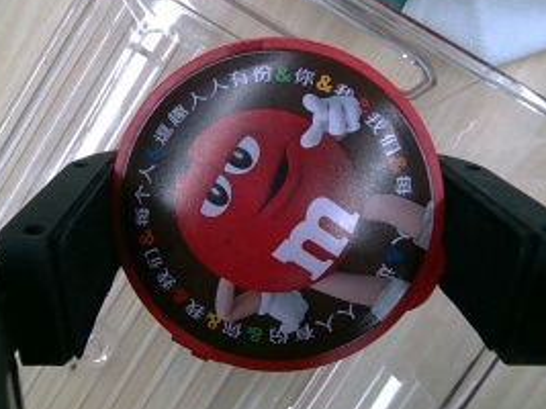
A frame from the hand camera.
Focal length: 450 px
Let me know whether the round red candy tin exceeds 8 centimetres in width. Answer yes or no.
no

